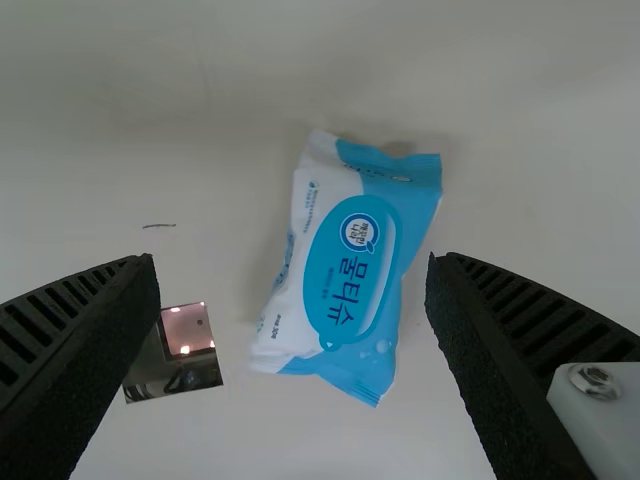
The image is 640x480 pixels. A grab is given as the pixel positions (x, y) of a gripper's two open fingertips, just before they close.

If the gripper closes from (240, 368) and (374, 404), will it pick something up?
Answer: No

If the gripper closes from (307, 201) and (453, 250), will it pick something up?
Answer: No

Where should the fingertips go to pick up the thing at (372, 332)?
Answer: [[270, 239], [417, 279]]

